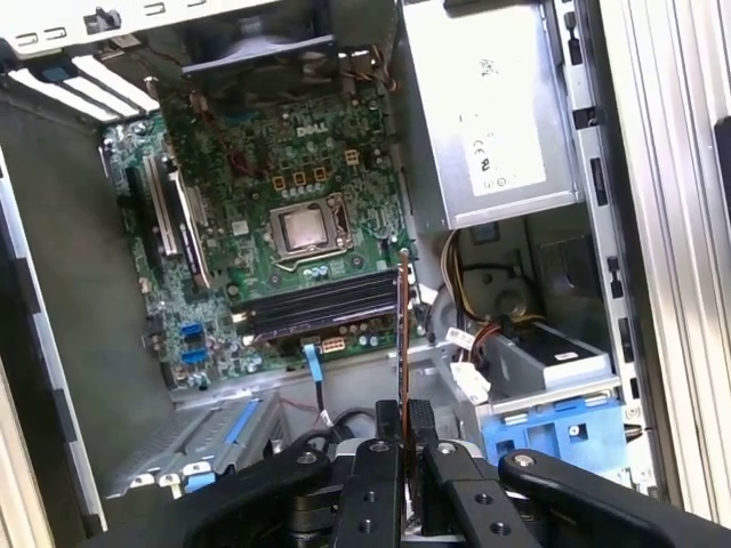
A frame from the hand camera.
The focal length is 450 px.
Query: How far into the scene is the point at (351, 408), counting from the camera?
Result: Roughly 42.7 cm.
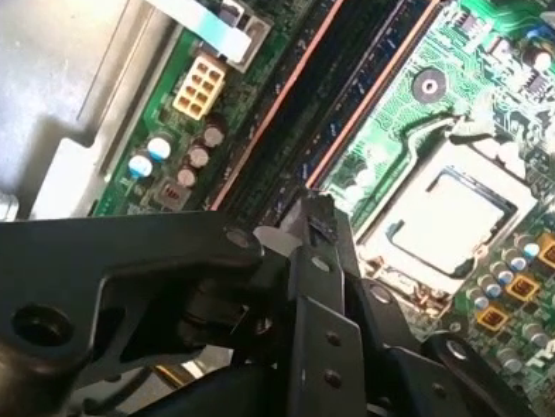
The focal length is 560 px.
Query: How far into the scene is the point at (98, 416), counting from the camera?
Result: Roughly 27.3 cm.
